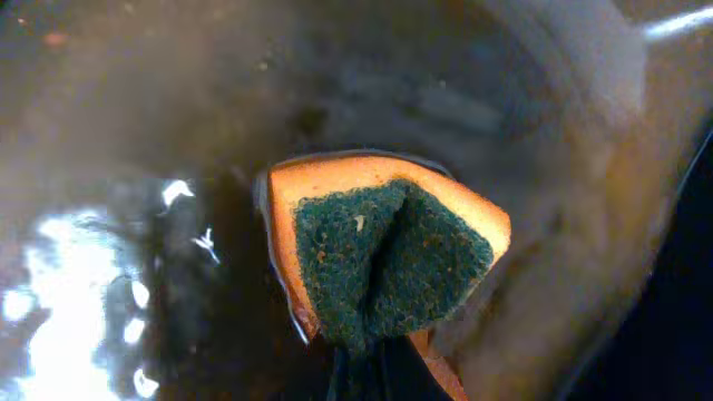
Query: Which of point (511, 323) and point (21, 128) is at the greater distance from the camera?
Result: point (511, 323)
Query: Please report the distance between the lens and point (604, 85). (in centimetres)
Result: 10.8
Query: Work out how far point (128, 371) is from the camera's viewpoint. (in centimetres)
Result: 8.6
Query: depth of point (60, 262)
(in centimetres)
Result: 7.9
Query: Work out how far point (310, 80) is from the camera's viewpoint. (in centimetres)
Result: 8.7
